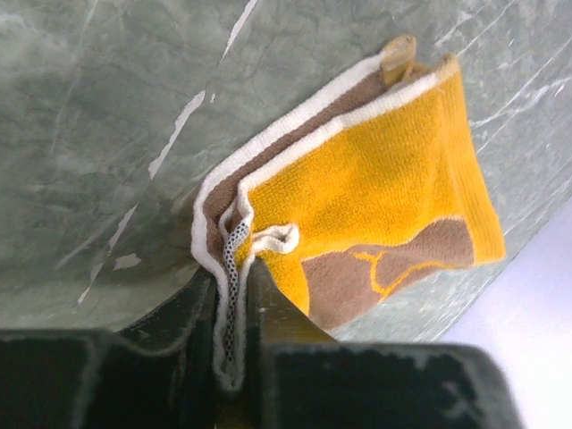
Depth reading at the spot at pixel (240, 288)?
About 4.2 inches.
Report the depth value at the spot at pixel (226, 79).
Estimated at 4.5 inches.
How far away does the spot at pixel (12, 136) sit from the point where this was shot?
About 3.4 inches.
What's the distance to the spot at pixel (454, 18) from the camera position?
6.6 inches, roughly.
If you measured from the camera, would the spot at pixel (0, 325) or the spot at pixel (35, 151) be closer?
The spot at pixel (35, 151) is nearer the lens.
